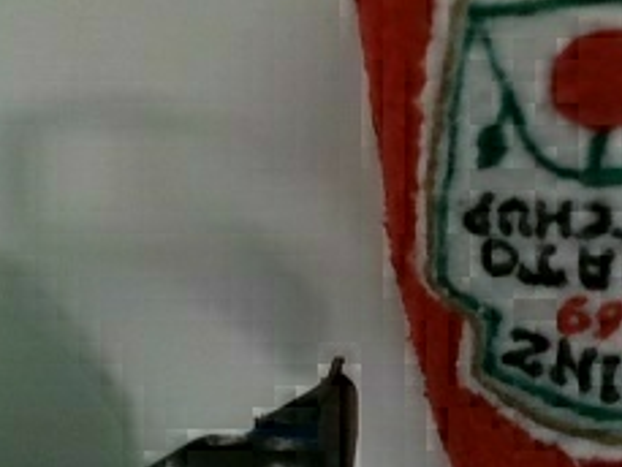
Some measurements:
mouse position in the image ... not in this picture
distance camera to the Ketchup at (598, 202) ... 12.3 cm
